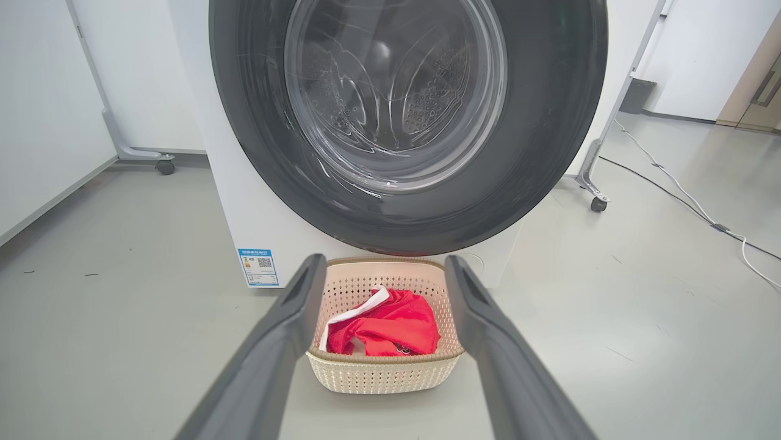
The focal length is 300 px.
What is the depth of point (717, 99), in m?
2.909
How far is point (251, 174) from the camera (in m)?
0.520
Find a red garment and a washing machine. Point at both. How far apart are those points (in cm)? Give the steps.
Red garment: at (397, 332), depth ~ 51.7 cm
Washing machine: at (394, 112), depth ~ 50.1 cm
Difference across the image ~ 37.5 cm
Depth difference = 51.7 - 50.1 = 1.6 cm
Straight-line distance = sqrt(difference across the image**2 + depth difference**2) = sqrt(37.5**2 + 1.6**2) = 37.5 cm
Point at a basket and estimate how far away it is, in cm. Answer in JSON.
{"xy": [351, 373], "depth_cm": 43.7}
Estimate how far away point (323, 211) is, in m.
0.497
